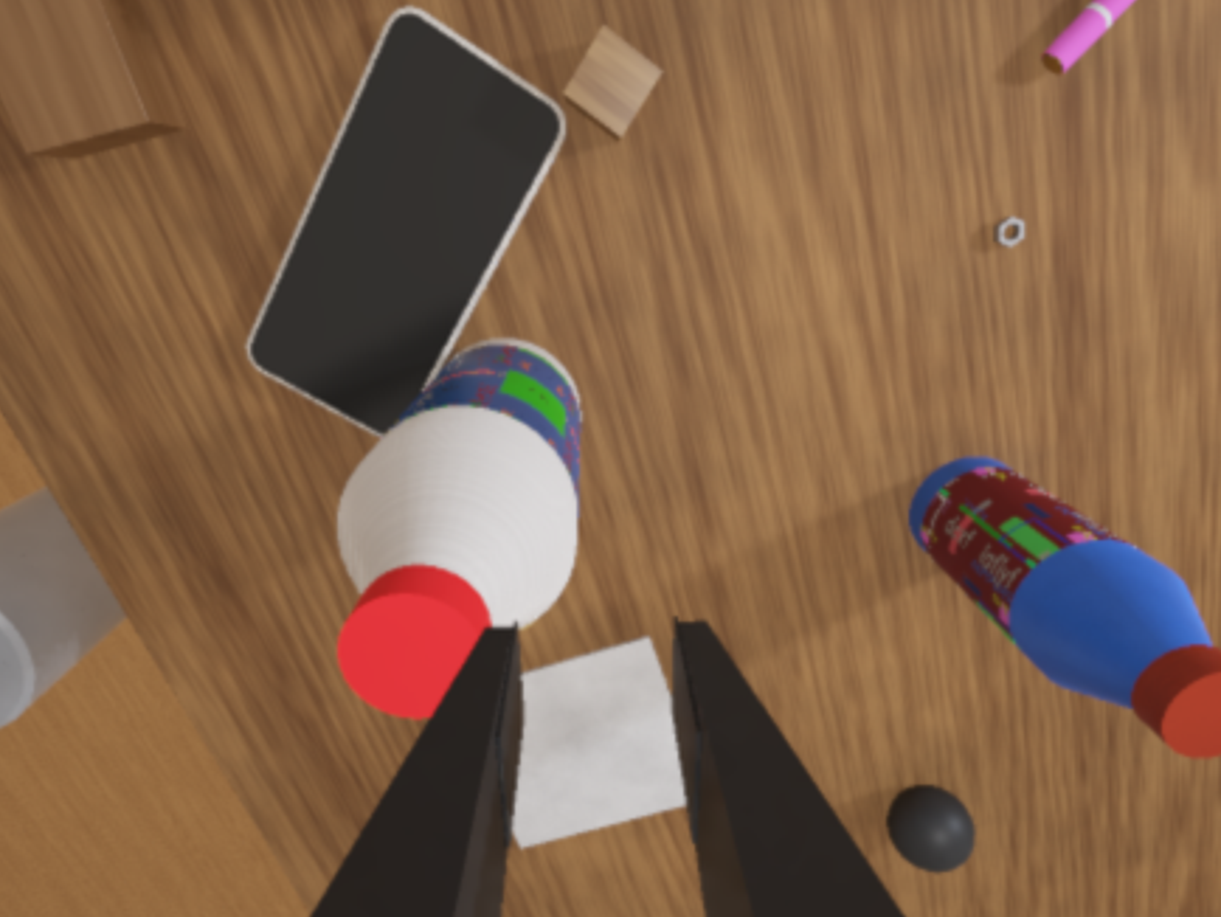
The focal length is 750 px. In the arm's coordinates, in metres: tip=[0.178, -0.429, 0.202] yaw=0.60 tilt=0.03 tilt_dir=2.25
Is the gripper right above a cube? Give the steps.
Cube: at (611, 82)
Going straight down, the gripper lands at: (591, 362)
Offset right in the image ≈ 0.009 m
Offset up in the image ≈ 0.102 m
Image right, in the arm's axes = (cos(yaw), sin(yaw)) = (cos(0.60), sin(0.60)) = (0.825, 0.565)
Image up, in the arm's axes = (-sin(yaw), cos(yaw)) = (-0.565, 0.825)
Move = offset right · image right + offset up · image up = 0.009 · (0.825, 0.565) + 0.102 · (-0.565, 0.825) = (-0.050, 0.089) m
Goal = tip + move = (0.178, -0.429) + (-0.050, 0.089) = (0.128, -0.340) m
Length of the move = √((-0.050)² + 0.089²) = 0.102 m
Lined up (within 0.02 m)? 0.102 ≥ 0.02, so no
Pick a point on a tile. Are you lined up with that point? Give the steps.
Tile: at (595, 744)
Going straight down, the gripper lands at: (591, 362)
Offset right in the image ≈ -0.002 m
Offset up in the image ≈ -0.202 m
Image right, in the arm's axes = (cos(yaw), sin(yaw)) = (cos(0.60), sin(0.60)) = (0.825, 0.565)
Image up, in the arm's axes = (-sin(yaw), cos(yaw)) = (-0.565, 0.825)
Move = offset right · image right + offset up · image up = -0.002 · (0.825, 0.565) + (-0.202) · (-0.565, 0.825) = (0.112, -0.168) m
Goal = tip + move = (0.178, -0.429) + (0.112, -0.168) = (0.290, -0.597) m
Length of the move = √(0.112² + (-0.168)²) = 0.202 m
Lined up (within 0.02 m)? 0.202 ≥ 0.02, so no
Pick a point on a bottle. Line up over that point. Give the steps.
Bottle: at (459, 521)
Going straight down, the gripper lands at: (591, 362)
Offset right in the image ≈ -0.032 m
Offset up in the image ≈ -0.005 m
Image right, in the arm's axes = (cos(yaw), sin(yaw)) = (cos(0.60), sin(0.60)) = (0.825, 0.565)
Image up, in the arm's axes = (-sin(yaw), cos(yaw)) = (-0.565, 0.825)
Move = offset right · image right + offset up · image up = -0.032 · (0.825, 0.565) + (-0.005) · (-0.565, 0.825) = (-0.024, -0.022) m
Goal = tip + move = (0.178, -0.429) + (-0.024, -0.022) = (0.154, -0.451) m
Length of the move = √((-0.024)² + (-0.022)²) = 0.033 m
Lined up before the move (within 0.02 m)? 0.033 ≥ 0.02, so no
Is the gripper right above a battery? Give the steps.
Battery: at (1107, 9)
Going straight down, the gripper lands at: (591, 362)
Offset right in the image ≈ 0.185 m
Offset up in the image ≈ 0.123 m
Image right, in the arm's axes = (cos(yaw), sin(yaw)) = (cos(0.60), sin(0.60)) = (0.825, 0.565)
Image up, in the arm's axes = (-sin(yaw), cos(yaw)) = (-0.565, 0.825)
Move = offset right · image right + offset up · image up = 0.185 · (0.825, 0.565) + 0.123 · (-0.565, 0.825) = (0.083, 0.206) m
Goal = tip + move = (0.178, -0.429) + (0.083, 0.206) = (0.261, -0.223) m
Length of the move = √(0.083² + 0.206²) = 0.222 m
Lined up (within 0.02 m)? 0.222 ≥ 0.02, so no
